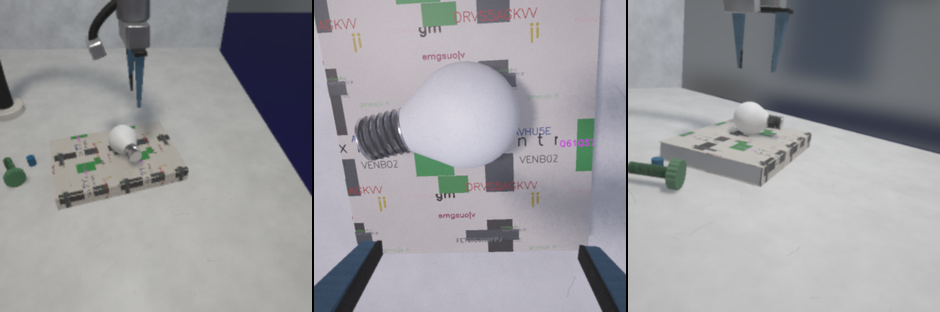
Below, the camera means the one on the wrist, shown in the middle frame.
distance camera to the book at (500, 191):
8.3 inches
estimated 3D distance, point (551, 286) to the book at (500, 191):
4.5 inches
range to point (405, 135):
6.3 inches
measured distance point (524, 209) to the bulb at (447, 119):
4.0 inches
more distant of point (378, 140) / the bulb at (447, 119):
point (378, 140)
point (420, 265) z-depth:
10.5 inches
